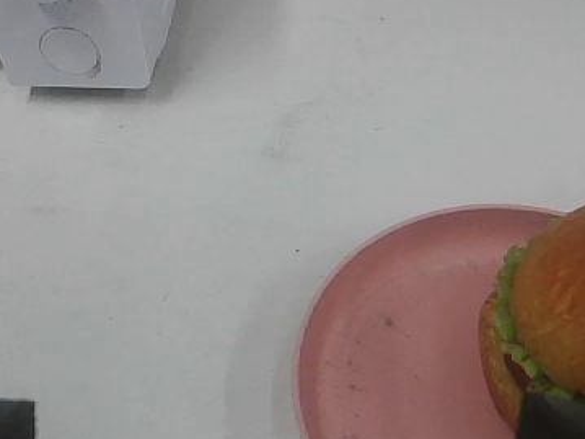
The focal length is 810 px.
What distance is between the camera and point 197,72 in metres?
0.56

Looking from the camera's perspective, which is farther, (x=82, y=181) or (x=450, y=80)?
(x=450, y=80)

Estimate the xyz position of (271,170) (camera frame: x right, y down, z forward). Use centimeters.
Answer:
(-1.3, -3.0, 49.9)

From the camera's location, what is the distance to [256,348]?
41.5cm

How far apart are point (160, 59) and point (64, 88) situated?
6.9 cm

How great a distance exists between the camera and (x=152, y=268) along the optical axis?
1.475 feet

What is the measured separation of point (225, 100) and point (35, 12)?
0.426 feet

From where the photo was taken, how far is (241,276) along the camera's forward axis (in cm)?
44.5

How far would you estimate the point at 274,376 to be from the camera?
404 millimetres

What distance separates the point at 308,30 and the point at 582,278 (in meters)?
0.33

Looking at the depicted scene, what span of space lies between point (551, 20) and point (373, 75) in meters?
0.14

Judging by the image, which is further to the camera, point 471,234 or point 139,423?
point 471,234

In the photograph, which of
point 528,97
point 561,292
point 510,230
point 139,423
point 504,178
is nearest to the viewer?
point 561,292

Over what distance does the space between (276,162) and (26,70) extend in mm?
171

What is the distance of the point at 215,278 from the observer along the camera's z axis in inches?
17.51

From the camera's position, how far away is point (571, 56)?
0.56 m

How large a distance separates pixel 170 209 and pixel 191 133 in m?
0.07

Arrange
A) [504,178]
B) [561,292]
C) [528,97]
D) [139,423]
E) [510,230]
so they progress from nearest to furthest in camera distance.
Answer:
[561,292], [139,423], [510,230], [504,178], [528,97]

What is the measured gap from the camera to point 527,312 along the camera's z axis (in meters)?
0.33

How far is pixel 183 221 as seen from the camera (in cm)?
47.2

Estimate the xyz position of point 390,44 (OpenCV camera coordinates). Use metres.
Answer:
(0.068, -0.122, 0.577)

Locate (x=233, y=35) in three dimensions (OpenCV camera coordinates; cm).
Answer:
(-4.2, -13.2, 58.8)
